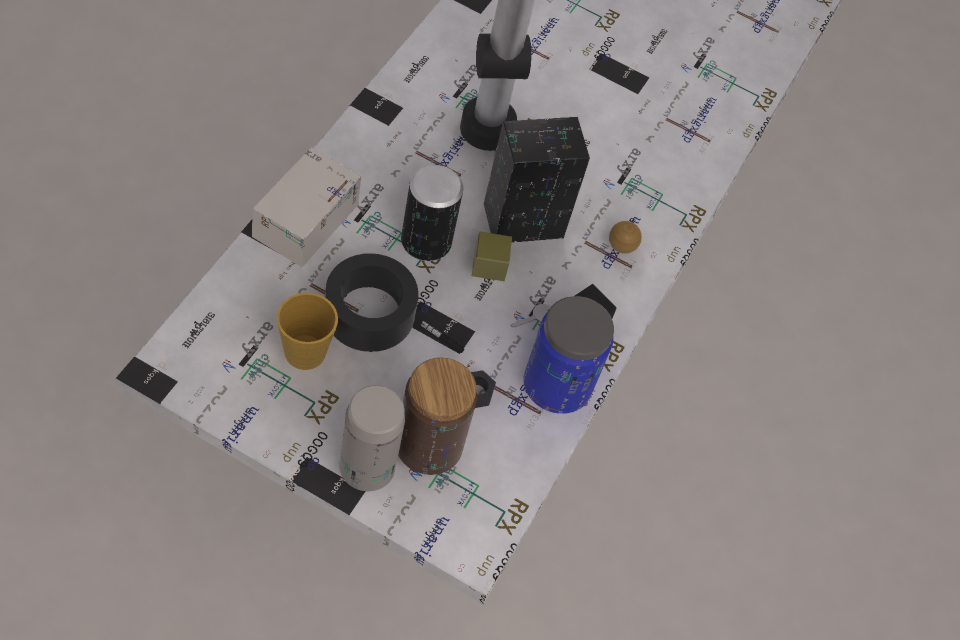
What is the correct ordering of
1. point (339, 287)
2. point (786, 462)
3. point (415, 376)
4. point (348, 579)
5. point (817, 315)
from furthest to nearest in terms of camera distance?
point (817, 315), point (786, 462), point (348, 579), point (339, 287), point (415, 376)

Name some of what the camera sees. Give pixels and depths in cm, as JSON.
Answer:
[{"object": "cube", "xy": [491, 256], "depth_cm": 174.5}, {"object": "box", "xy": [305, 206], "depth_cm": 172.3}]

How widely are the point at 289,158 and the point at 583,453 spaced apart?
81.7 centimetres

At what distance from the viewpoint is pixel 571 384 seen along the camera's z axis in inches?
63.82

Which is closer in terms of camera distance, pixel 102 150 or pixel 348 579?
pixel 348 579

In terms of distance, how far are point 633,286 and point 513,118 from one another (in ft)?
0.941

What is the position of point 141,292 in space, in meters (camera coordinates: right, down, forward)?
(-0.605, -0.049, 2.487)

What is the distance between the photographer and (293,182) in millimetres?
1740

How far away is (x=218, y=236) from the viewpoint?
257.4 cm

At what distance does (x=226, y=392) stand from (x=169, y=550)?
69.3cm

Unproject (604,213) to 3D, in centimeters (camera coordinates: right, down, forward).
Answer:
(16.7, -14.3, 186.2)

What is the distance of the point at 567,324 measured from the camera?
5.213 feet

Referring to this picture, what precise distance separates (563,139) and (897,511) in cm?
114.4

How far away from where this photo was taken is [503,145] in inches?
67.30

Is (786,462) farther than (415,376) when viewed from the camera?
Yes

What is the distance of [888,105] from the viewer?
2.997 metres

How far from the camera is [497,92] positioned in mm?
1811

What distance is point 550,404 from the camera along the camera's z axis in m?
1.666
